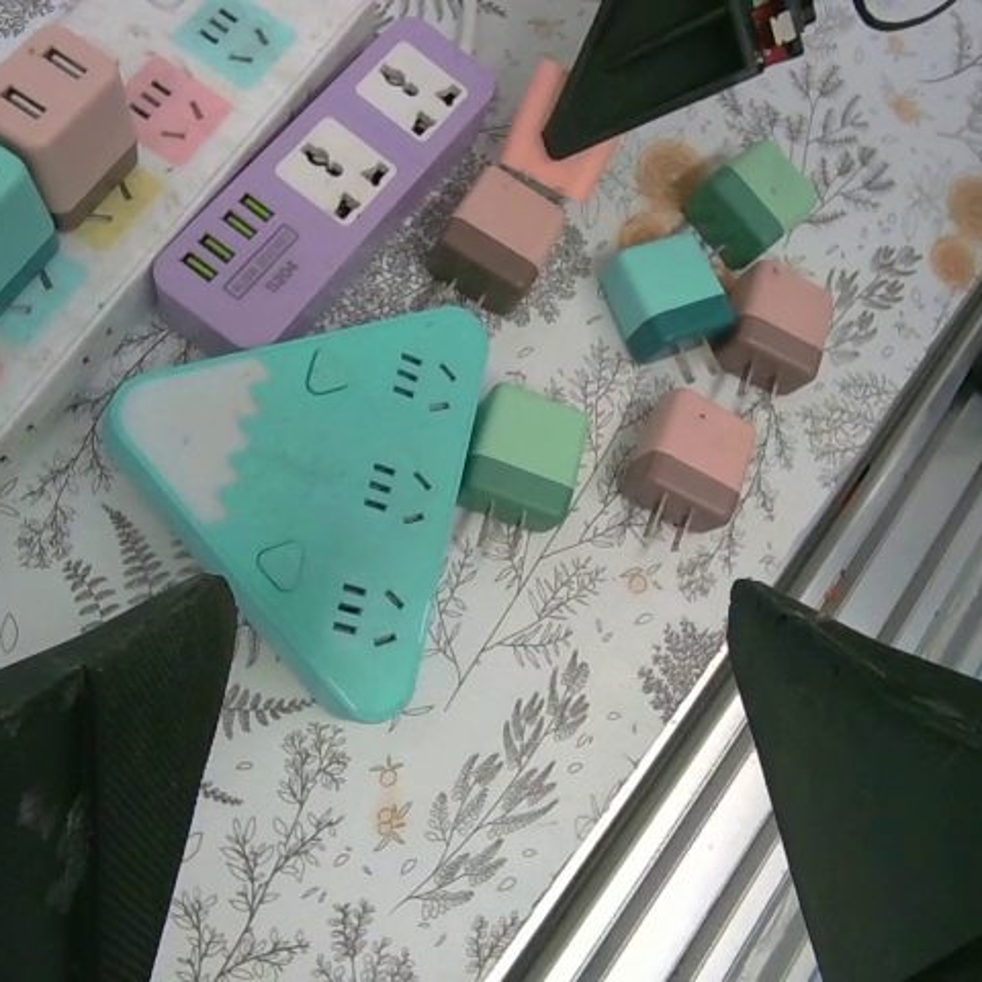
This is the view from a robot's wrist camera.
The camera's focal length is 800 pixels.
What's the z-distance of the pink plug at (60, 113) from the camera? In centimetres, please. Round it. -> 23 centimetres
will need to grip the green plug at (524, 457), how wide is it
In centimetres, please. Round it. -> 4 centimetres
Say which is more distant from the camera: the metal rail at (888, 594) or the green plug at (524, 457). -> the metal rail
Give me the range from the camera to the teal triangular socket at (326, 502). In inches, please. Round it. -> 10 inches
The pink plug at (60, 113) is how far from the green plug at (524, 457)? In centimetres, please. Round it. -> 18 centimetres
